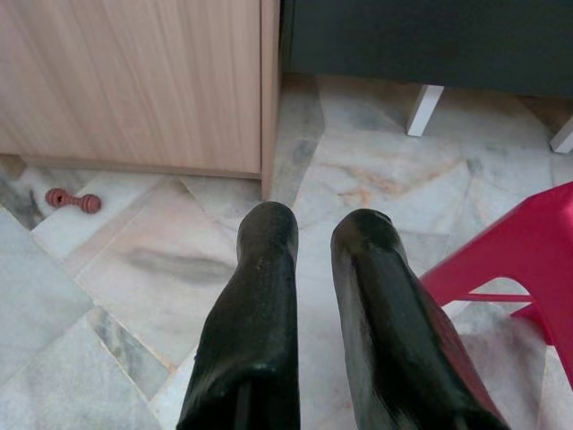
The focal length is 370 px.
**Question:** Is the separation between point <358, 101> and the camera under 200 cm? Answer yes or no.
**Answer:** yes

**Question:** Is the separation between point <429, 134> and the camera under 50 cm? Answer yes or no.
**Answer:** no

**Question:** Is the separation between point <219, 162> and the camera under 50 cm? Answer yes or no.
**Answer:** no

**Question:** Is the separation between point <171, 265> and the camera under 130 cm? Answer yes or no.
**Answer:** yes

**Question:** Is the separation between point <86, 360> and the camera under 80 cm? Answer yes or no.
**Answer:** yes

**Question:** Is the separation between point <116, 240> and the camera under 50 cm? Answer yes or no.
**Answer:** no

